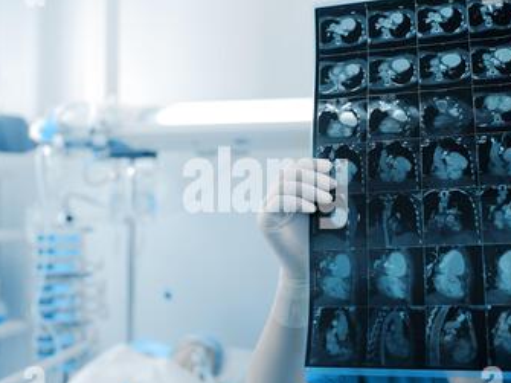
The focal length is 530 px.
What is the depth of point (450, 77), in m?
0.566
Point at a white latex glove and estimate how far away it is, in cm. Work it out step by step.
Pixel: (295, 214)
Opposite edges: (282, 280), (308, 159)
Size in pixels = sqrt((308 - 282)**2 + (280 - 159)**2) = 124 px
Actual size ~ 13.5 cm
Depth = focal length * actual size / size in pixels = 530 * 13.5 / 124 = 57.7 cm
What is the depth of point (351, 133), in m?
0.567
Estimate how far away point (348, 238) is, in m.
0.553
